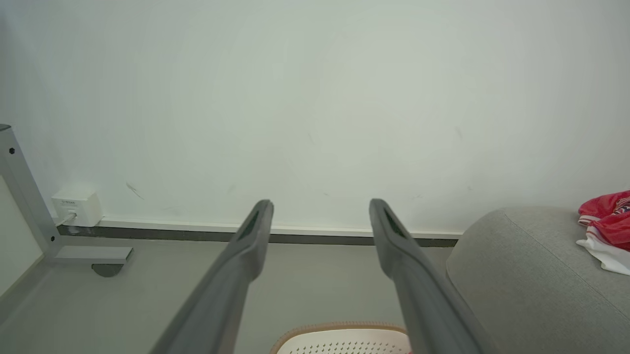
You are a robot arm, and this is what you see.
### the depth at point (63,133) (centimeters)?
About 55.4 centimeters.

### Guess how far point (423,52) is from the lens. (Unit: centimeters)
Somewhere near 56.9 centimeters.

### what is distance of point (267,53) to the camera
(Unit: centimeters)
That's 53.3 centimeters.

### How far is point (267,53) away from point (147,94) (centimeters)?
29.5 centimeters or so.

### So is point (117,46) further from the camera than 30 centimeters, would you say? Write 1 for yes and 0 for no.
1

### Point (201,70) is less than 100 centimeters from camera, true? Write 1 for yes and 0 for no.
1

